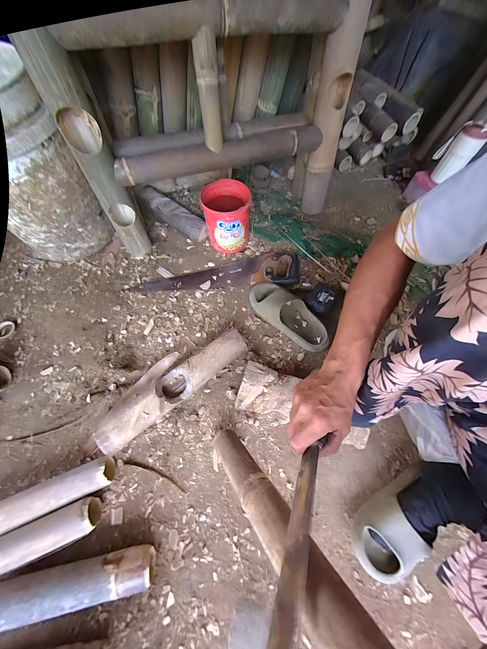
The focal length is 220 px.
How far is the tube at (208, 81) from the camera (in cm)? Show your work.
Edges: (202, 25), (212, 151)
Physical span ≈ 28.3 cm
Apparent span = √((212 - 202)² + (151 - 25)²) = 126 px
Distance = focal length × physical span / apparent span = 220 × 28.3 / 126 = 49.4 cm
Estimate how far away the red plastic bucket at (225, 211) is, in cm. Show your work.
Edges: (225, 178), (225, 254)
Physical span ≈ 23.4 cm
Apparent span = 254 - 178 = 76 px
Distance = focal length × physical span / apparent span = 220 × 23.4 / 76 = 67.7 cm
